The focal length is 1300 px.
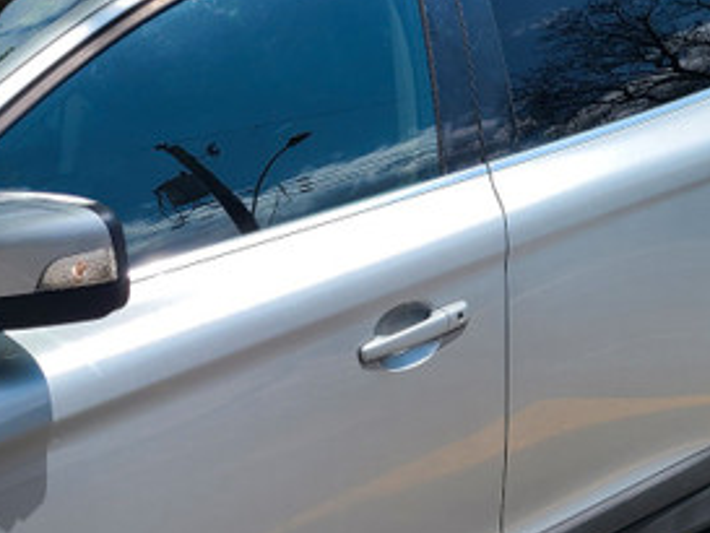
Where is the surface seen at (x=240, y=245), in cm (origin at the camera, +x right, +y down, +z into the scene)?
(-20, -3, 233)

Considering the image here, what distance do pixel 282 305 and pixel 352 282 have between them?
0.15 metres

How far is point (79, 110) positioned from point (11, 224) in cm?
42

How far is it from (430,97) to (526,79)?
0.26 meters

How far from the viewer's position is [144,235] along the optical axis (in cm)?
226

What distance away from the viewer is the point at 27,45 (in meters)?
2.30

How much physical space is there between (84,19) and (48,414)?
2.30ft

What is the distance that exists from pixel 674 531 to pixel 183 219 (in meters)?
1.55

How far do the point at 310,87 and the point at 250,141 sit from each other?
18 centimetres

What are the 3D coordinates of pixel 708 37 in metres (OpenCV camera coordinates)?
(0.84, -0.54, 3.10)

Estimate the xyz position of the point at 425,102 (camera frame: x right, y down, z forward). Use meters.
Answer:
(0.14, -0.32, 2.62)

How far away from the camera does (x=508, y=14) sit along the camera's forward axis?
277 centimetres

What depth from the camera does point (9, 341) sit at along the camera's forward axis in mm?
2062

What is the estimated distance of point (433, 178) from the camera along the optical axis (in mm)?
2571

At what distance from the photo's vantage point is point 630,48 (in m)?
2.97

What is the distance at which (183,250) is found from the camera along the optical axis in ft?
7.47

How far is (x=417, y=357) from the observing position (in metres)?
2.46

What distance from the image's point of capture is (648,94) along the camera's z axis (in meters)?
2.95
